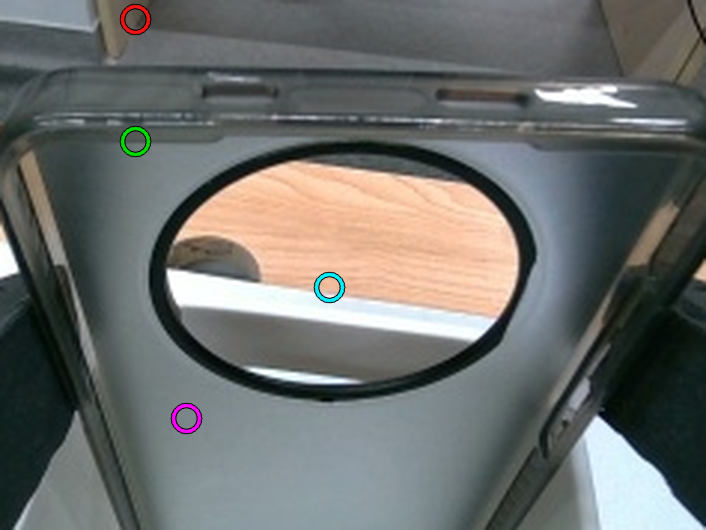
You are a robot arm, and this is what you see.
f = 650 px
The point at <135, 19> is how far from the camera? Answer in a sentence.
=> The z-distance from the camera to the point at <135, 19> is 149.6 cm.
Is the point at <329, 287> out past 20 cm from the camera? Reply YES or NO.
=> YES.
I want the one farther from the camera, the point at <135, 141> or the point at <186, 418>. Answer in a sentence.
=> Of the point at <135, 141> and the point at <186, 418>, the more remote from the camera is the point at <186, 418>.
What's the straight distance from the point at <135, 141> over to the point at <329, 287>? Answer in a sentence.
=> The distance separating the point at <135, 141> and the point at <329, 287> is roughly 21.1 cm.
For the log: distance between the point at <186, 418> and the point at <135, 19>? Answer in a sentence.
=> The estimated distance from the point at <135, 19> to the point at <186, 418> is 161.4 cm.
